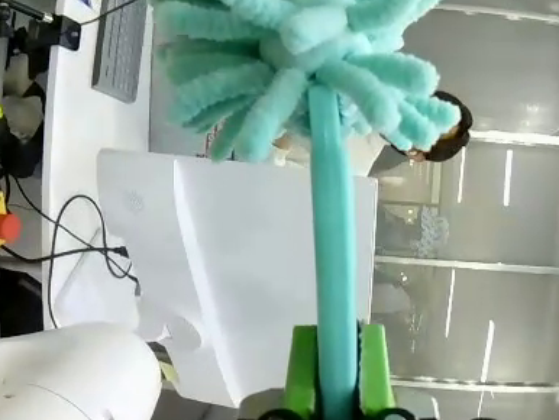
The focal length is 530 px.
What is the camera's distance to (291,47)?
0.114m

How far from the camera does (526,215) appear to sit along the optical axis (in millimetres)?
2378

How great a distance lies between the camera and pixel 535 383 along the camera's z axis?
2.399 m

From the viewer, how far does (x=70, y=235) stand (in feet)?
2.516

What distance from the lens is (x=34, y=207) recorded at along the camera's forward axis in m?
0.732

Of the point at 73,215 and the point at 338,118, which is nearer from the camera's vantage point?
the point at 338,118

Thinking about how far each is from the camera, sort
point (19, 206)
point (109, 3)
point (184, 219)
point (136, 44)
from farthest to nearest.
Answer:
point (136, 44), point (109, 3), point (19, 206), point (184, 219)

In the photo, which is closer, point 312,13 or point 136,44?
point 312,13

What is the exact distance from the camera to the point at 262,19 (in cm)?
11.4

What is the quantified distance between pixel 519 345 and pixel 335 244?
2.675 meters

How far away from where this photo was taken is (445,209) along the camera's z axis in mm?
2478

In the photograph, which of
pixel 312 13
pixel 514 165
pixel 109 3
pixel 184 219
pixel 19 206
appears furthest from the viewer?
pixel 514 165

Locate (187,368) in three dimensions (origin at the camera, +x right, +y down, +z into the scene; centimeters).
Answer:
(-15.7, 27.2, 86.5)

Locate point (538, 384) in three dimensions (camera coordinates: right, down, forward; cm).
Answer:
(134.2, 89.9, 239.5)

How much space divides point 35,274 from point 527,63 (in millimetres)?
2398

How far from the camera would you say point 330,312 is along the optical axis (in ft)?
0.398

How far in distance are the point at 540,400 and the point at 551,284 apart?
2.047 ft

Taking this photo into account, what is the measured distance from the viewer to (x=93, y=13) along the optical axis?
781mm

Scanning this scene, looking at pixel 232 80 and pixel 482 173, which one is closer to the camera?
pixel 232 80

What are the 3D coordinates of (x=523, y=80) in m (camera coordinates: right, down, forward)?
(1.202, -0.639, 2.347)

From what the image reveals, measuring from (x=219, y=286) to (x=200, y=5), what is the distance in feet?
2.085

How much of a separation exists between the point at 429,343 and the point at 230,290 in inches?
81.08

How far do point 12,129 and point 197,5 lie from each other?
724 millimetres
